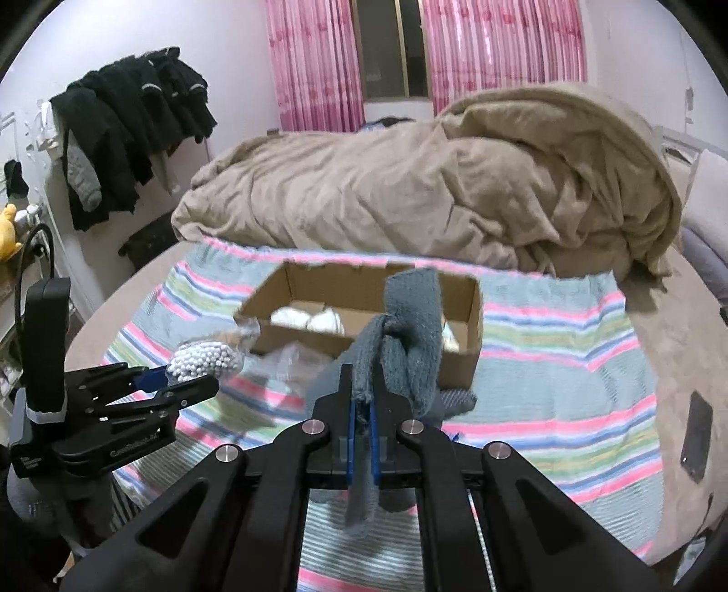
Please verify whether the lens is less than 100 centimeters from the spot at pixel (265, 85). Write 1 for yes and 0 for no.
0
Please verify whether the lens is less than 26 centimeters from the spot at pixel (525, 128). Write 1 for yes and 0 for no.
0
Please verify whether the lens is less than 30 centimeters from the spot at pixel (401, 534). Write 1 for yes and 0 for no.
1
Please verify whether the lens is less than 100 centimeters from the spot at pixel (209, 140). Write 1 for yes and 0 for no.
0
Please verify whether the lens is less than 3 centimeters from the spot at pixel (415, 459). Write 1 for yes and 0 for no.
0
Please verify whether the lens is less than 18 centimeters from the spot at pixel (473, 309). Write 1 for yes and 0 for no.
0
